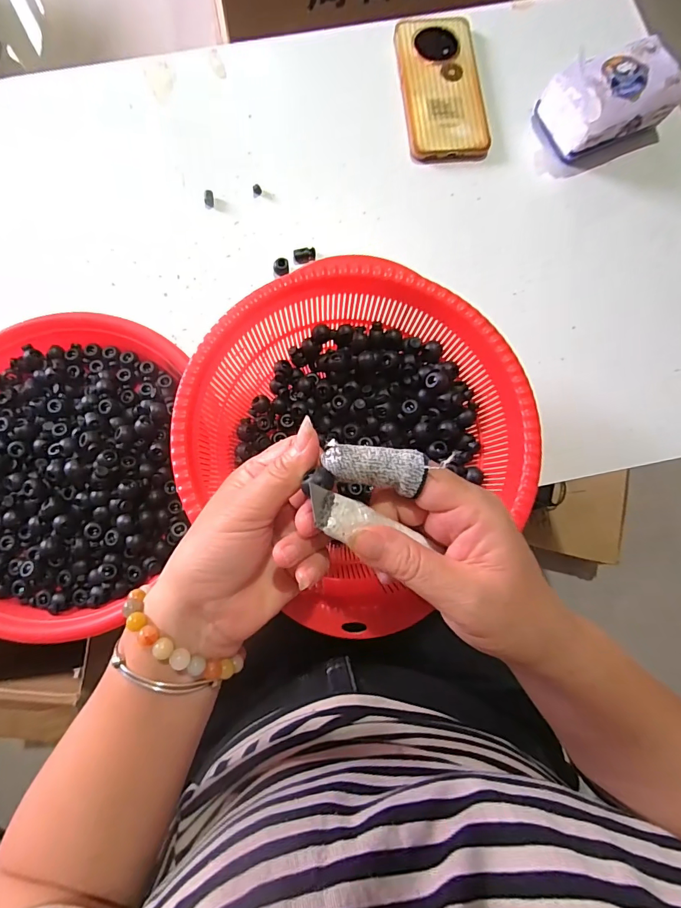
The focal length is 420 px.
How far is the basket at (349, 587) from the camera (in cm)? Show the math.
Edge pixels: (278, 278), (525, 525)
Actual size across the line of sight ≈ 26.5 cm
Apparent size = √((525 - 278)² + (525 - 278)²) = 349 px
Depth = focal length · actual size / apparent size = 420 · 26.5 / 349 = 31.9 cm
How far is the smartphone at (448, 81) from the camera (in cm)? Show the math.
Edge pixels: (431, 18), (452, 161)
Actual size across the line of sight ≈ 14.7 cm
Apparent size = √((452 - 431)² + (161 - 18)²) = 145 px
Depth = focal length · actual size / apparent size = 420 · 14.7 / 145 = 42.6 cm
